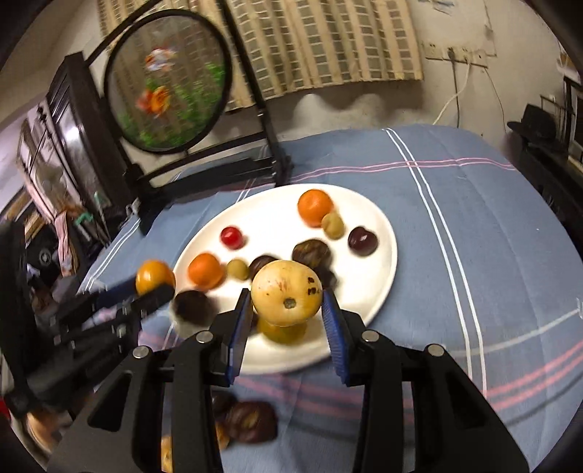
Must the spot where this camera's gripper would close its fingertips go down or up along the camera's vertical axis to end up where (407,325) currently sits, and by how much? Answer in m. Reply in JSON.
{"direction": "down", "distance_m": 0.037}

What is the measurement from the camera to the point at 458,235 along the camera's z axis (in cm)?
19.3

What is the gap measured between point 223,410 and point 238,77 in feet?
2.982

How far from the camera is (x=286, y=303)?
0.125 m

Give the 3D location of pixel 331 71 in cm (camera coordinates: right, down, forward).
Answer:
(15.9, -62.5, 66.3)

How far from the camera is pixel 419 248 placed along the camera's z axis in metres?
0.204

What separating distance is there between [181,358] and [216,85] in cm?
38.1

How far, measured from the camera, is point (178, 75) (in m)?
0.274

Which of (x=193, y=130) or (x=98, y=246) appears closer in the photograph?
(x=193, y=130)

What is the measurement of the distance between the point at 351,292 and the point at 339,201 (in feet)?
0.412

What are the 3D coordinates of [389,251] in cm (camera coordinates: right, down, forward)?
(9.2, 1.2, 19.0)

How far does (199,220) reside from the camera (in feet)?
1.248

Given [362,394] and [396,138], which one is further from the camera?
[396,138]

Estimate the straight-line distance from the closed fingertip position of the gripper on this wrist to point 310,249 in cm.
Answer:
10.0

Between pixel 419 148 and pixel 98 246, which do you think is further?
pixel 98 246

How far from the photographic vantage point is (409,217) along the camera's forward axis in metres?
0.236

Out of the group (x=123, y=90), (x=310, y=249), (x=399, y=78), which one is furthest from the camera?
(x=399, y=78)

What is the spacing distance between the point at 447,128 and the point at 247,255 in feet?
1.643

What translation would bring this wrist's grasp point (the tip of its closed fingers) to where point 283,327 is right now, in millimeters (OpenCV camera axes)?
(-5, 30, 27)

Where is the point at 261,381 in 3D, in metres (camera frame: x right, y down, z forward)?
(-0.023, 0.124, 0.163)

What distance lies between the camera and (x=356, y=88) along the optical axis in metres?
0.758

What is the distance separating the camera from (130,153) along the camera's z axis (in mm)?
1176

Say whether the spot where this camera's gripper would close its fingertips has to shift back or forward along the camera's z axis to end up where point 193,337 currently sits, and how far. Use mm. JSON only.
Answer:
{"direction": "back", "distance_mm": 55}

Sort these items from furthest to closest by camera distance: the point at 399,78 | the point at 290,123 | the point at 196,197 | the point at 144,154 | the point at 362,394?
the point at 144,154, the point at 290,123, the point at 399,78, the point at 196,197, the point at 362,394

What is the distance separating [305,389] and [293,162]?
397 mm

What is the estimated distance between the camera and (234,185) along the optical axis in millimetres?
453

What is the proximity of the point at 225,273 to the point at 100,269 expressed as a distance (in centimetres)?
35.2
